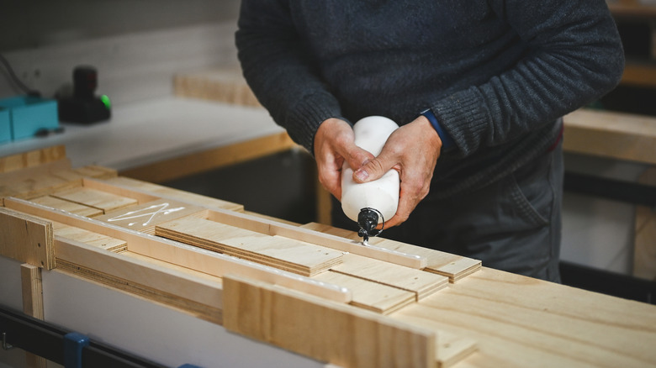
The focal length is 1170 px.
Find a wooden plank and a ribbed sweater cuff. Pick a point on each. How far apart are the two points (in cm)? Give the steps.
Wooden plank: at (187, 254), depth ≈ 172.0 cm
Ribbed sweater cuff: at (463, 119), depth ≈ 186.2 cm
Gap in the image plane ≈ 47.0 cm
Depth gap = 186.2 - 172.0 = 14.2 cm
Straight-line distance = √(gap in the image plane² + depth gap²) = √(47.0² + 14.2²) = 49.1 cm
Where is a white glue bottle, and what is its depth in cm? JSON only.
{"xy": [373, 191], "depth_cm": 174.4}
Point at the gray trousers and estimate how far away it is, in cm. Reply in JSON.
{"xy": [494, 221], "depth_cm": 209.0}
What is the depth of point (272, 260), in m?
1.698
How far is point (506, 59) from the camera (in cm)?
199.8
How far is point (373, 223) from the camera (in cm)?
174.1
